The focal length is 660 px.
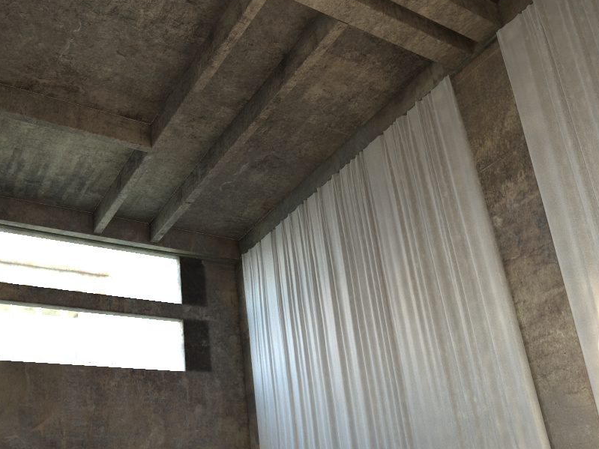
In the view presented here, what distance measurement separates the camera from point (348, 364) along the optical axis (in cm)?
1288

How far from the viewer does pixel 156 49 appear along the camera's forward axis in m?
11.7

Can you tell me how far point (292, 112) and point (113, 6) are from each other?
13.5ft

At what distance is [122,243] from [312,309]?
5.26 meters

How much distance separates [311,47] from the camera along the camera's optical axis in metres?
11.5

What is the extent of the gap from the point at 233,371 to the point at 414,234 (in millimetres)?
6911

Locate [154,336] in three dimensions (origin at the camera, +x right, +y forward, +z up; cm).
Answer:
(-950, 4243, -732)

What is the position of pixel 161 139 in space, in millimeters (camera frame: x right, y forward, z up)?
(-2650, 12970, 1617)

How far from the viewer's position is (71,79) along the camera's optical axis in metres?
12.1

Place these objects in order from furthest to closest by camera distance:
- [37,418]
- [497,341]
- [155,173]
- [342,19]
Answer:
[155,173]
[37,418]
[342,19]
[497,341]

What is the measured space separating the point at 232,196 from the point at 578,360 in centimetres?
937

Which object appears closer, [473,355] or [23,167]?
[473,355]

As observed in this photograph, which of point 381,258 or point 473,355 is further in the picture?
point 381,258

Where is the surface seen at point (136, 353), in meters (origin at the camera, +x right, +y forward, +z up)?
(-10.49, 41.54, -8.24)

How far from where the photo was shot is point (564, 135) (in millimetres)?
9750

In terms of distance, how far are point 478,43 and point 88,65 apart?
675 cm

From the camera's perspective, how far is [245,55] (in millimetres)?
12090

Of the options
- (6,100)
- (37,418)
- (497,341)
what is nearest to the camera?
(497,341)

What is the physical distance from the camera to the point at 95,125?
499 inches

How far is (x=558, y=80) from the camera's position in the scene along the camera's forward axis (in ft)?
33.1

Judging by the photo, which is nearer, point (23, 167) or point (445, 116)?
point (445, 116)

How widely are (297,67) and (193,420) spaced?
8.51 meters

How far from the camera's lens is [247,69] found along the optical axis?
12.4 metres
